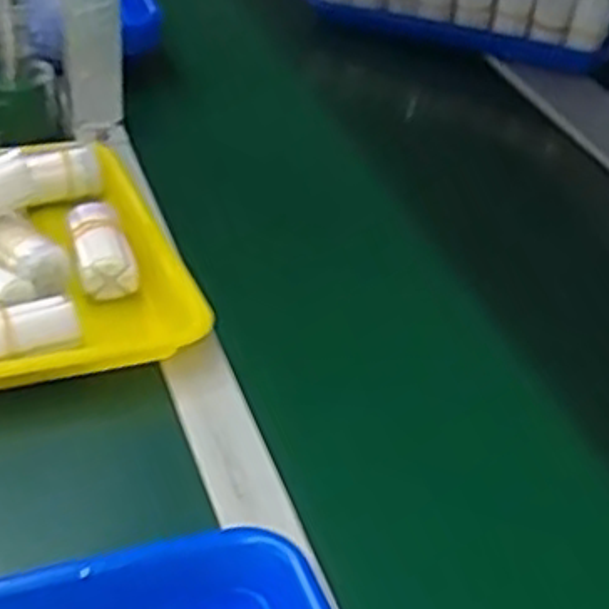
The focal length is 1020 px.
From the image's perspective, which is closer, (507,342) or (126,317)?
(126,317)

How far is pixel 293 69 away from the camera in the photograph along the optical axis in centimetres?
115.2

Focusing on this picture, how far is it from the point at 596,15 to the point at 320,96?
12.00 inches

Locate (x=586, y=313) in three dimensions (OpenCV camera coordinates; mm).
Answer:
(348, 12, 1258)

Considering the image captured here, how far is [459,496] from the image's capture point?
4.538 ft

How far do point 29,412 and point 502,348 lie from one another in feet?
2.751

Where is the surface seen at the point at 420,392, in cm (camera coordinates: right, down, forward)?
(15.9, 12.0, 138.1)

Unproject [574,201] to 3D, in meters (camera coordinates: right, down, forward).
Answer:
(0.314, -0.118, 1.197)

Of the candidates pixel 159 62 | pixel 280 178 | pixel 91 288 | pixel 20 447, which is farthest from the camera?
pixel 280 178

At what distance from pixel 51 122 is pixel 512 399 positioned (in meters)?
0.734

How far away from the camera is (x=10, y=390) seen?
0.585 metres

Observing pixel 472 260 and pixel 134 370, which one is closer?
pixel 134 370

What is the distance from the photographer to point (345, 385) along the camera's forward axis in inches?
54.50

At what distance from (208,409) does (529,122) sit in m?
0.677

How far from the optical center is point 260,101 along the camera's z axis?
46.15 inches

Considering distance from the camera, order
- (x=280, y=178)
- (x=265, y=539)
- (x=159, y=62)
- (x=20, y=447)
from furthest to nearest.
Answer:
(x=280, y=178)
(x=159, y=62)
(x=20, y=447)
(x=265, y=539)

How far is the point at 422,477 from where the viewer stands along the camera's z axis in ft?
4.599

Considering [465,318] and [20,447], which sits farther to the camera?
[465,318]

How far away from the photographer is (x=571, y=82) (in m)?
1.097

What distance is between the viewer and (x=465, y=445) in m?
1.362

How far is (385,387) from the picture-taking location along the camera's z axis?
1384 millimetres

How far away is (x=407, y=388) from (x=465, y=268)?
199 mm

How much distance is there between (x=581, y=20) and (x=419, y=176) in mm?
265
